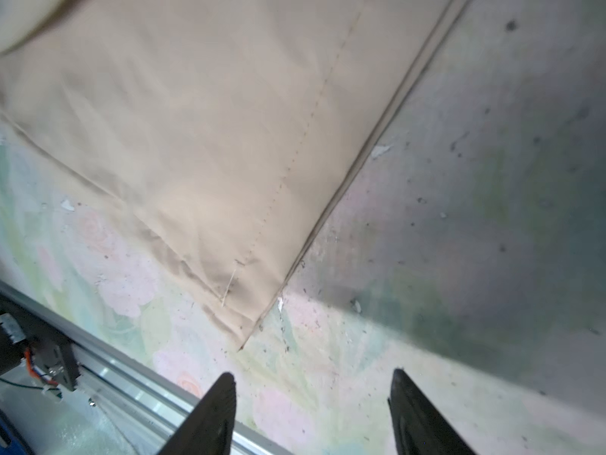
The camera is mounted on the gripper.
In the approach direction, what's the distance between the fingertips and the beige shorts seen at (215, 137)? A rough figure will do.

2 in

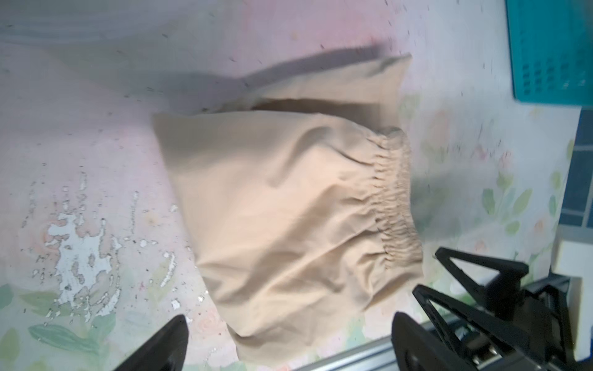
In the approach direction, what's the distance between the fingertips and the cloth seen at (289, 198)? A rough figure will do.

5 in

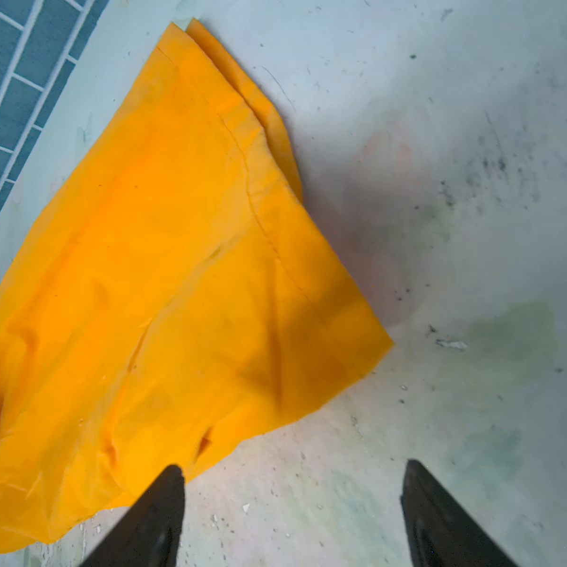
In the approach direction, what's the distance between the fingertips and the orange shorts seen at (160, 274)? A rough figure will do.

7 in

